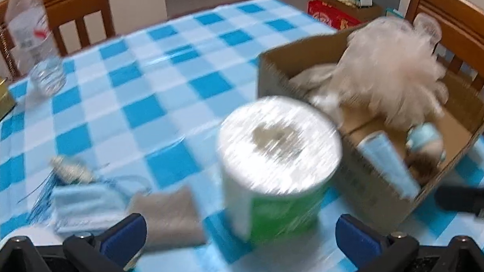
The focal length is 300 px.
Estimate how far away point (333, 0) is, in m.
1.74
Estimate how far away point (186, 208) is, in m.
0.29
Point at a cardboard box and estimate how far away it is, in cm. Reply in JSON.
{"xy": [376, 203], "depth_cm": 26.3}
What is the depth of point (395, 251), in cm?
8.3
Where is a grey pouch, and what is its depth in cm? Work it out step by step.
Location: (174, 224)
Edges: (162, 192), (170, 248)
Span in pixels = √((170 − 162)² + (248 − 192)²) = 57 px
True span ≈ 5.5 cm
Depth = focal length × true span ÷ span in pixels = 300 × 5.5 ÷ 57 = 28.9 cm
